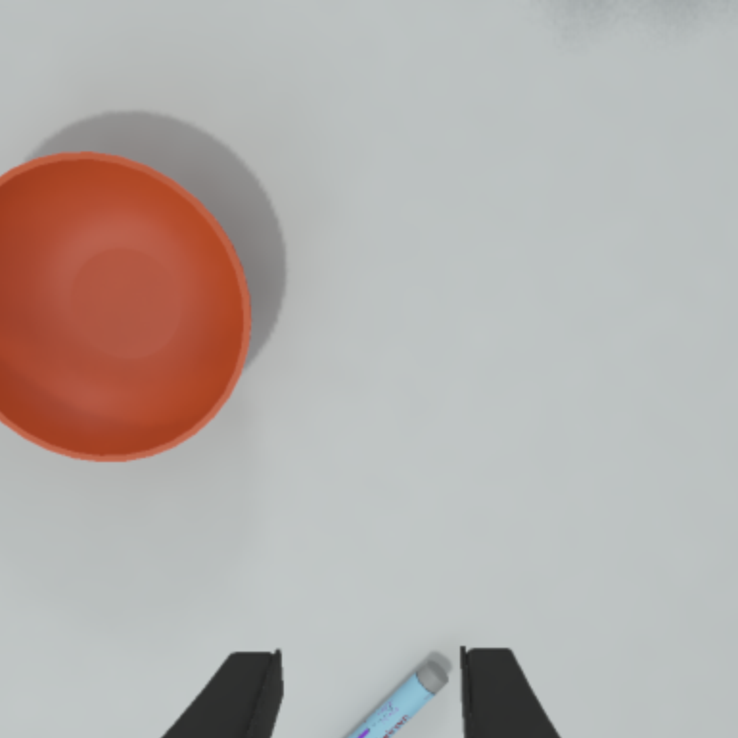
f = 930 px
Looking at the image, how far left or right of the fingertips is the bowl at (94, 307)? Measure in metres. left 0.151
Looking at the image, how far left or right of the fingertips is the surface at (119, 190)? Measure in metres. left 0.130
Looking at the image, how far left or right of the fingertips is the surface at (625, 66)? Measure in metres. right 0.098
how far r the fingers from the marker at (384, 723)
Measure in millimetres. 367
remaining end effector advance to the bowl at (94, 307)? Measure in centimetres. 32.1
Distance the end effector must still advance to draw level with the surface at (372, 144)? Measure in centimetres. 32.8
